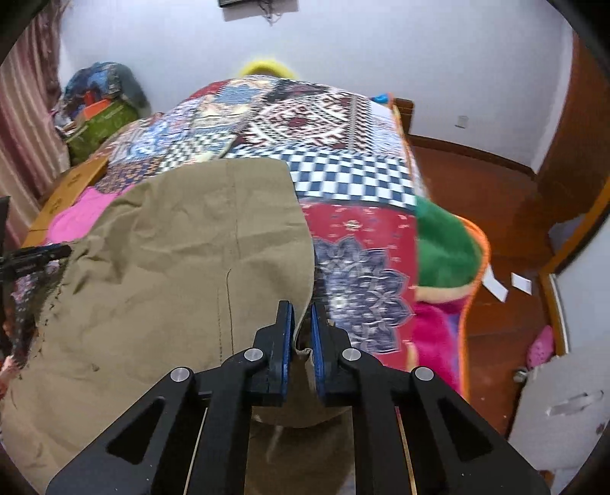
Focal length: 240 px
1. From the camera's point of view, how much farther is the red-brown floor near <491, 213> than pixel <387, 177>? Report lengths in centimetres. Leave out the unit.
68.5
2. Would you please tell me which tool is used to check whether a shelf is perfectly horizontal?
A spirit level.
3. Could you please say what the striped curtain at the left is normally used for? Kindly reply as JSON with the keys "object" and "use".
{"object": "striped curtain", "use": "covering a window to block light and give privacy"}
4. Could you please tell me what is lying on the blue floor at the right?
The floor is reddish-brown; white pieces lie there.
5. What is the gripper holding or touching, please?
Khaki-coloured fabric.
